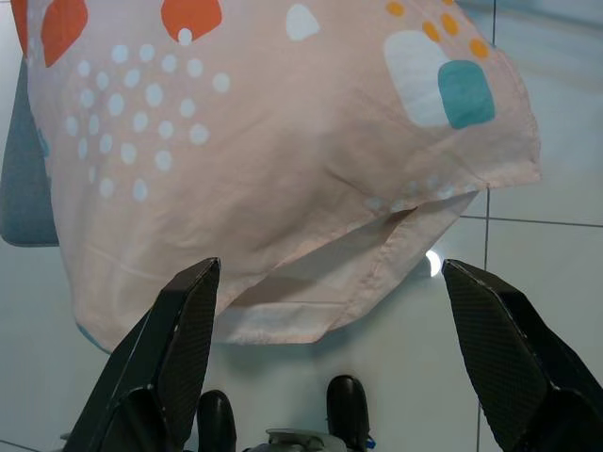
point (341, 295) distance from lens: 41 cm.
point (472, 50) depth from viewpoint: 30 cm.
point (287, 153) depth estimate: 28 cm.
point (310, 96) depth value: 28 cm.
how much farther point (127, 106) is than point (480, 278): 19 cm.
